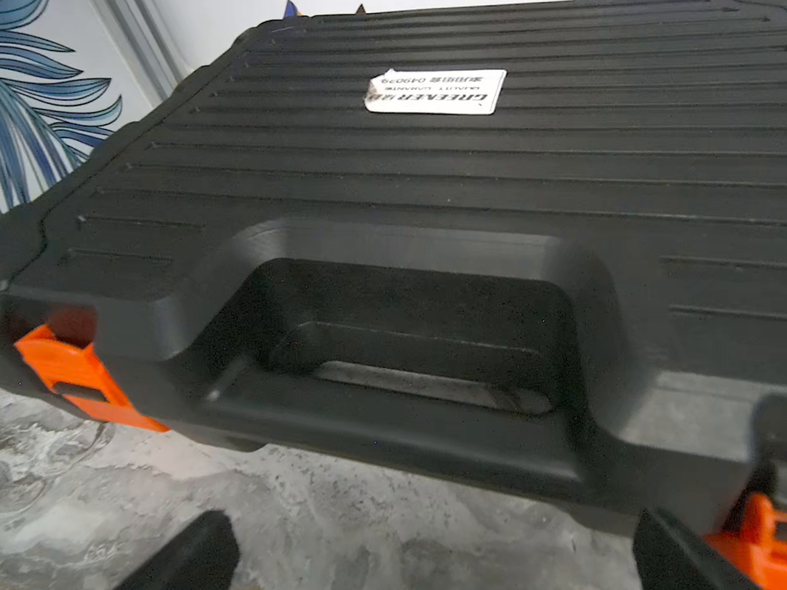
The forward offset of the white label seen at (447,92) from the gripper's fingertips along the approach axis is 6 in.
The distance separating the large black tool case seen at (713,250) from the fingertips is 4 in.
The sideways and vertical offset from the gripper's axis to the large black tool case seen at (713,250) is 3 in to the right and 2 in up.
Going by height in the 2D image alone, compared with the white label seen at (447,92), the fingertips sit lower.
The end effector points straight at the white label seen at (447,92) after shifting 0 in to the right and 3 in up.
